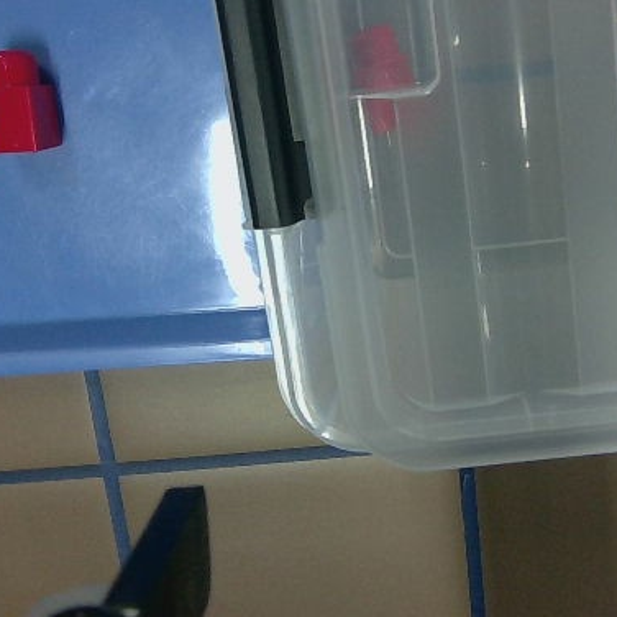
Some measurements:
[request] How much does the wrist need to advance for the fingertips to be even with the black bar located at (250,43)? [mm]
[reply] 135 mm.
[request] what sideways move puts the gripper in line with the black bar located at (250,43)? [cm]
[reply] 6 cm to the left.
